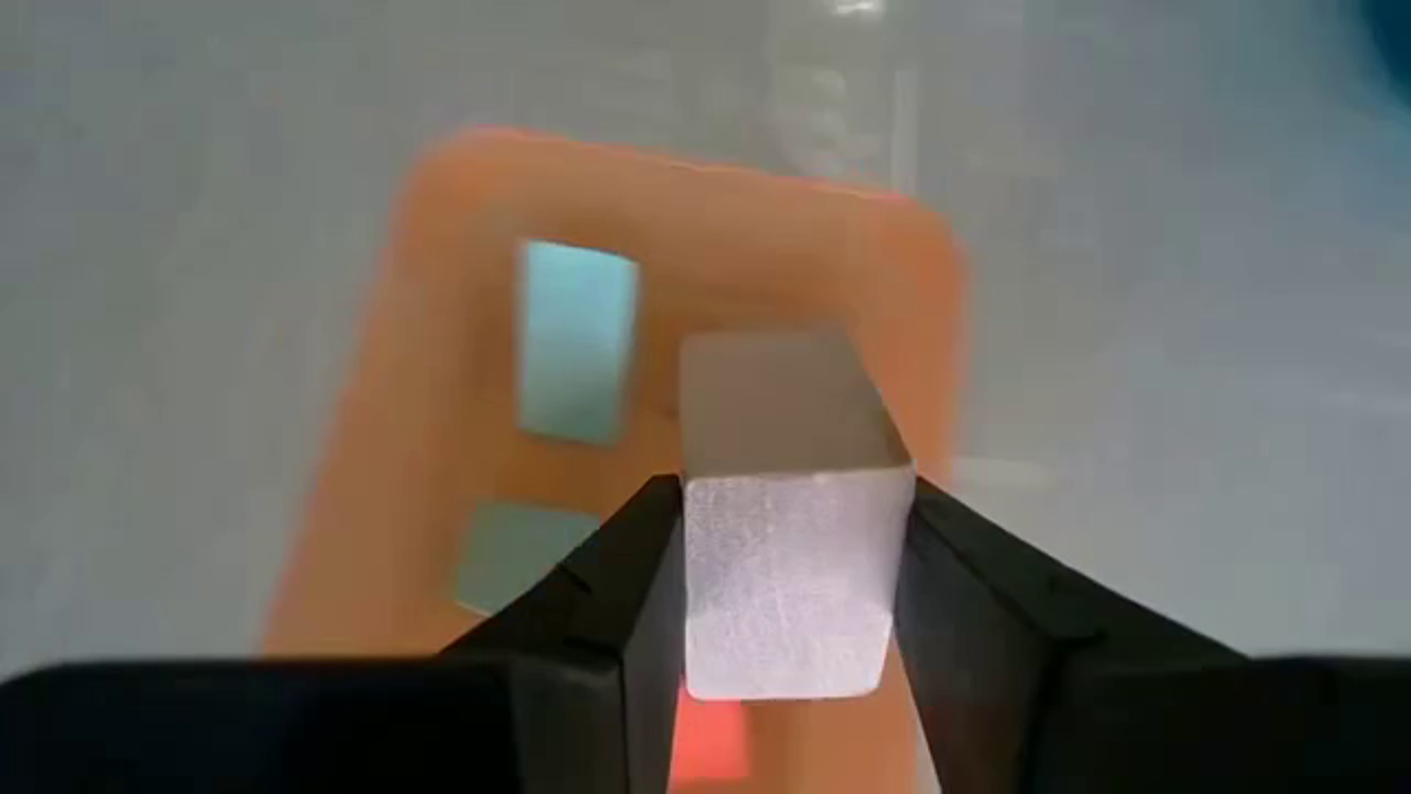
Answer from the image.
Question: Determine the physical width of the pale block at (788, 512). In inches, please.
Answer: 1.1

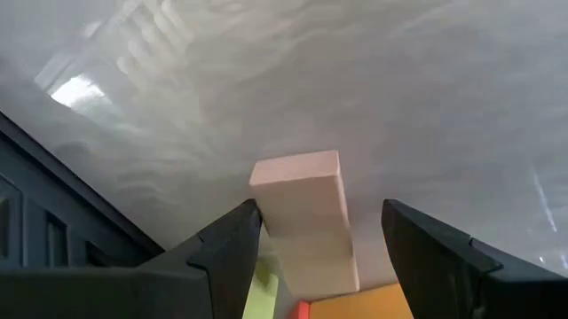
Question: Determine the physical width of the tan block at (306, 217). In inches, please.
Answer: 1.2

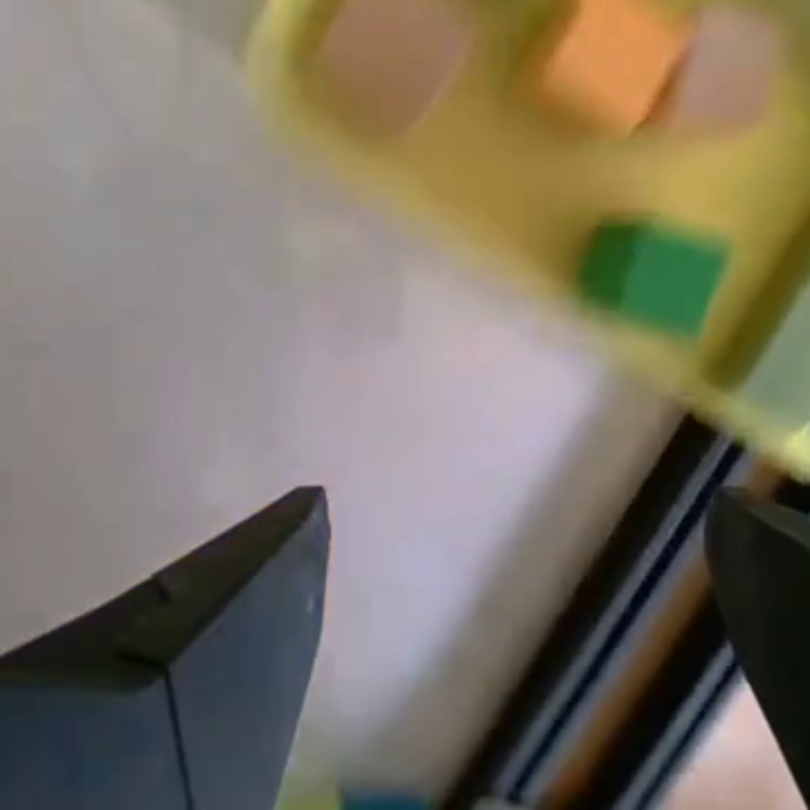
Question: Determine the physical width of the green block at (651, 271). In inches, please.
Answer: 1.1

